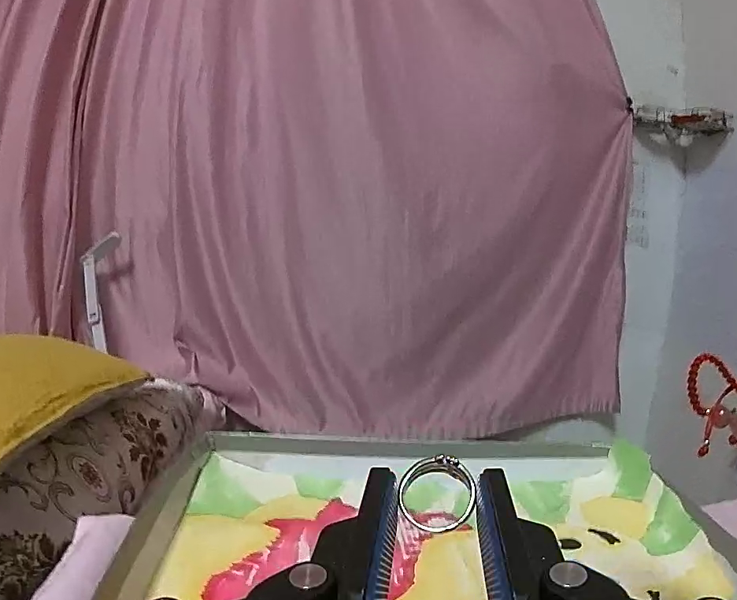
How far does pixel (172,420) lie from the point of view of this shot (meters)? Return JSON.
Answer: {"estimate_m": 0.89}
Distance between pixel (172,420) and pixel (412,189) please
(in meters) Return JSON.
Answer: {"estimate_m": 0.81}
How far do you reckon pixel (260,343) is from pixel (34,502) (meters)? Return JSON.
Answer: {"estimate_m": 0.90}
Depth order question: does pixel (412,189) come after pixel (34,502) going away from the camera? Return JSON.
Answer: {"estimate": true}
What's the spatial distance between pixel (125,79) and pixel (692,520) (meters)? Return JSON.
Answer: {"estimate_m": 1.57}
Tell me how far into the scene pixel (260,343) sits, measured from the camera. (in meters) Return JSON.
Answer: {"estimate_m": 1.33}
